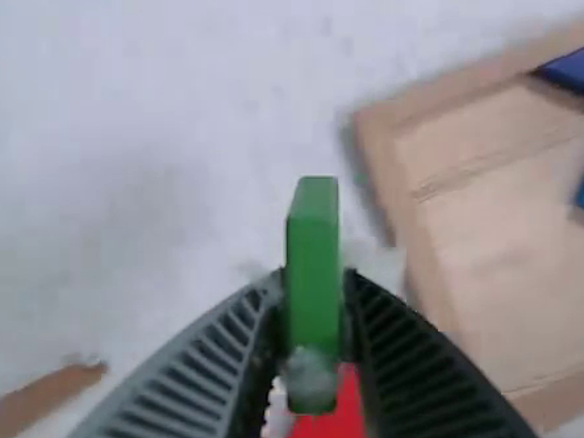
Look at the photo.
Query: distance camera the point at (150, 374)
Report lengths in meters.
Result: About 0.097 meters.
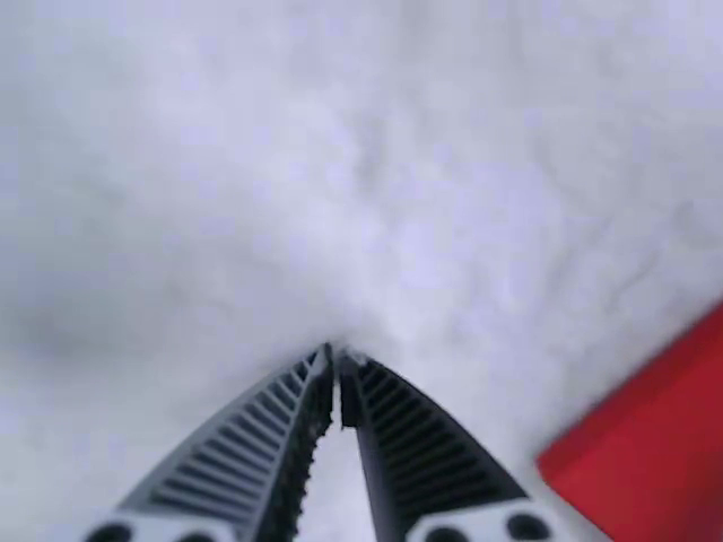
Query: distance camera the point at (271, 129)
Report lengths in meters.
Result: About 0.099 meters.
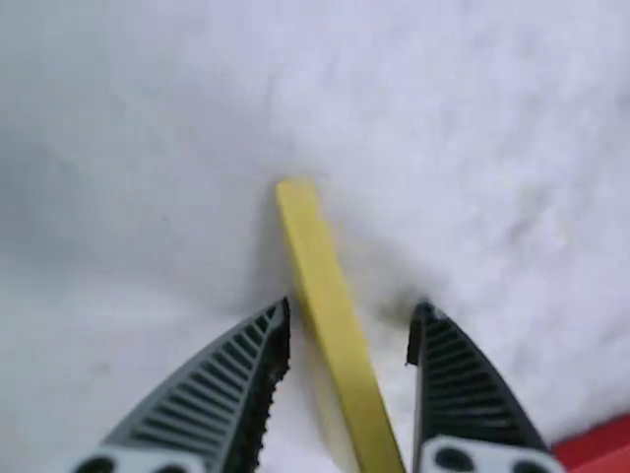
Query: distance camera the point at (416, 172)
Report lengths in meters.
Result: About 0.101 meters.
